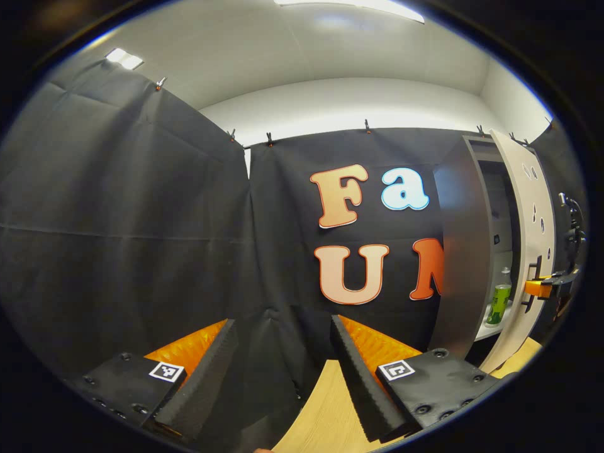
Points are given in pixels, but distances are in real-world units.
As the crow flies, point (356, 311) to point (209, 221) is 774mm.
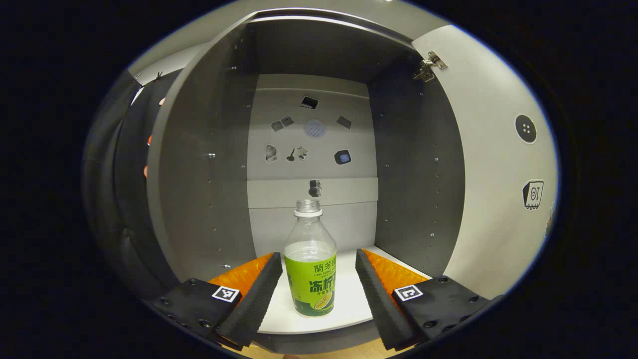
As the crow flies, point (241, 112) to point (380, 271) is 371mm.
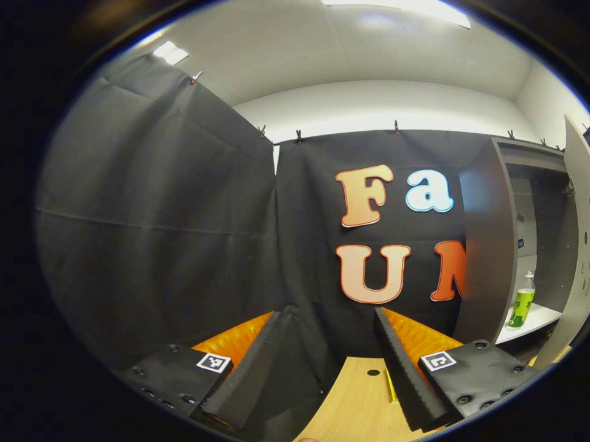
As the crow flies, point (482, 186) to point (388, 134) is 648mm.
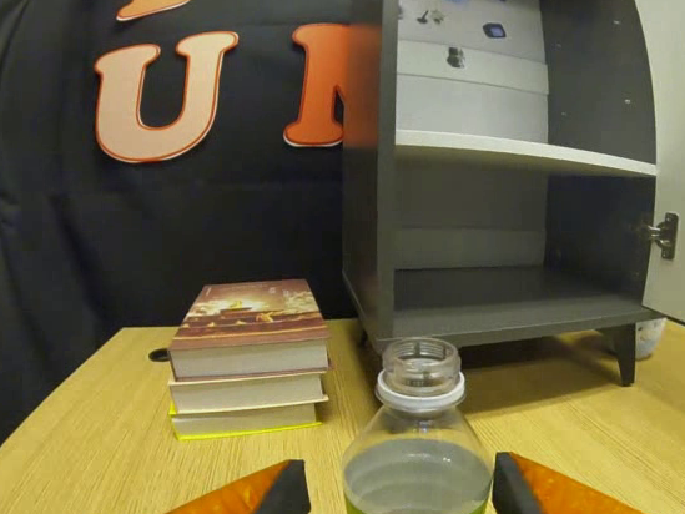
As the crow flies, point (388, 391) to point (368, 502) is 49mm.
